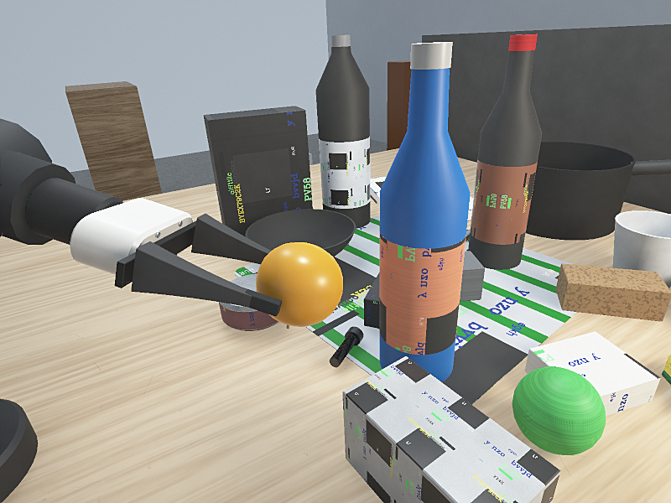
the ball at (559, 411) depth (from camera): 31.6 cm
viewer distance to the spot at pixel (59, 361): 47.7 cm
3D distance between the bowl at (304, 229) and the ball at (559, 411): 49.6 cm
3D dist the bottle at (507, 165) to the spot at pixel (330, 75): 30.5 cm
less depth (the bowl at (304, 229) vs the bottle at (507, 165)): The bottle
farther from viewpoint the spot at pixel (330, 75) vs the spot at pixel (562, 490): The spot at pixel (330, 75)
